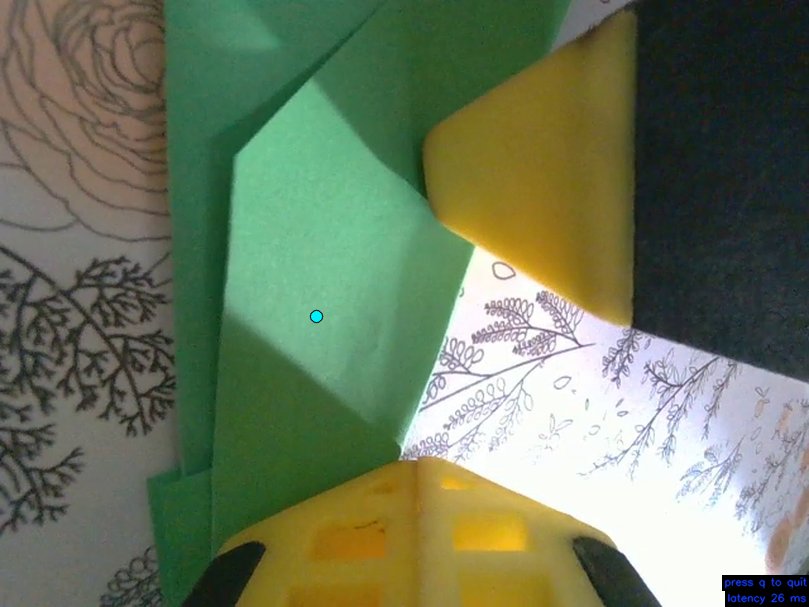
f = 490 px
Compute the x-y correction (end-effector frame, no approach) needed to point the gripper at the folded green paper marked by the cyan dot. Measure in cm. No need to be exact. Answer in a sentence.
In the wrist camera view, aligning the jaws with the folded green paper marked by the cyan dot takes a move of 2 centimeters left and 4 centimeters up.
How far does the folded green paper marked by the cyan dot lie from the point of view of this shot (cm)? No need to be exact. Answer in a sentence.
The estimated depth of the folded green paper marked by the cyan dot from the camera is 7 centimeters.
